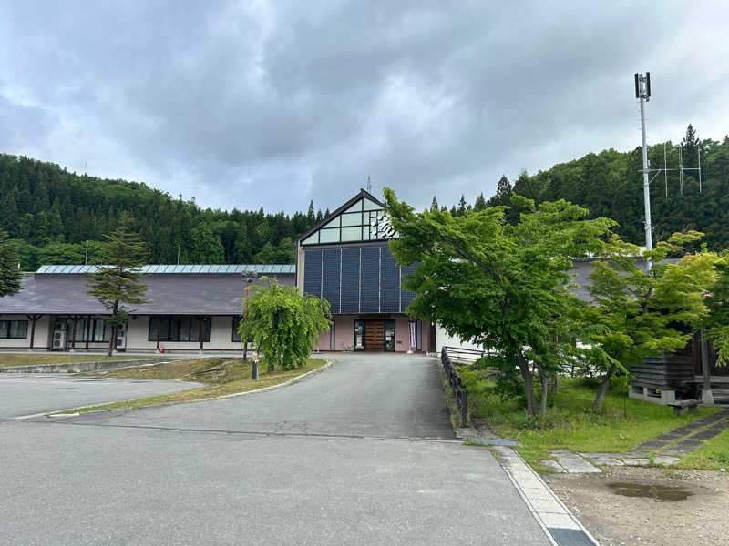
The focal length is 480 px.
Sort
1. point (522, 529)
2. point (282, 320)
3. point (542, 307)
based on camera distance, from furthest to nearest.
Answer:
point (282, 320) > point (542, 307) > point (522, 529)

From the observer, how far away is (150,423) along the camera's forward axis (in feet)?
34.9

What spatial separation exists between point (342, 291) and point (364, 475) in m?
31.5

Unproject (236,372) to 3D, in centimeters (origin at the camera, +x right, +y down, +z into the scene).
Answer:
(-668, 521, 2489)

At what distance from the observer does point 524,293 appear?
32.5 feet

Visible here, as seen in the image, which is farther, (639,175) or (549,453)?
(639,175)

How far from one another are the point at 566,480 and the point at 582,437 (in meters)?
3.39

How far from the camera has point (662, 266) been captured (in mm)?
11828

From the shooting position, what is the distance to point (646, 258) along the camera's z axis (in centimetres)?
1209

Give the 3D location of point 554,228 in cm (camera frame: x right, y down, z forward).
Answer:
(436, -101, 1095)

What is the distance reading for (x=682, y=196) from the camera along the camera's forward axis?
178ft

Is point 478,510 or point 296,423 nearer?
point 478,510

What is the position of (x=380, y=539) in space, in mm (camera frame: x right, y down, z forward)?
(143, 2390, 4277)

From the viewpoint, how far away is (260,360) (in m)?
26.6

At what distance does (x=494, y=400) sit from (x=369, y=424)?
4.76 meters

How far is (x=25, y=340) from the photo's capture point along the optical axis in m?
39.7

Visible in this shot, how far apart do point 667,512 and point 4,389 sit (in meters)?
21.4

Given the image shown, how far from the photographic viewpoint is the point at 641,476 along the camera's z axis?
709 centimetres

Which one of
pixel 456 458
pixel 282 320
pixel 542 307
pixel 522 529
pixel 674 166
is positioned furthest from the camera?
pixel 674 166

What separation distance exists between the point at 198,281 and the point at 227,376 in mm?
22360

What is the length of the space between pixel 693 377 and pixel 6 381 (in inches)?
1063

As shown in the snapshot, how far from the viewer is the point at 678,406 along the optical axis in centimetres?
1238

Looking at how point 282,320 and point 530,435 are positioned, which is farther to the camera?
point 282,320
